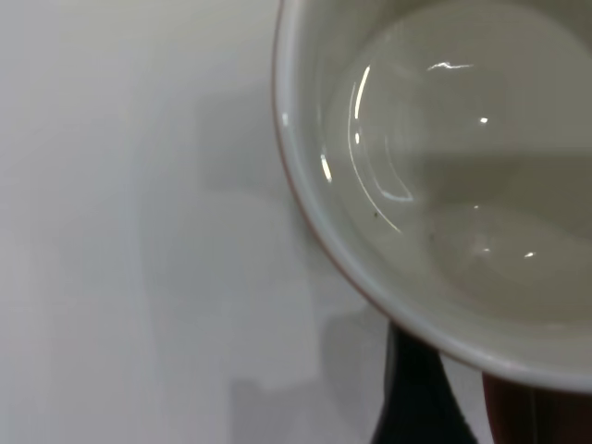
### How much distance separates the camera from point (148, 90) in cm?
18.7

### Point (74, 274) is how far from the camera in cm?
19.6

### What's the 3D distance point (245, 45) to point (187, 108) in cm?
2.8

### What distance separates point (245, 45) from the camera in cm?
18.1

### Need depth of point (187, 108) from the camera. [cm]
18.5

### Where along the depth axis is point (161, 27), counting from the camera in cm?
18.5

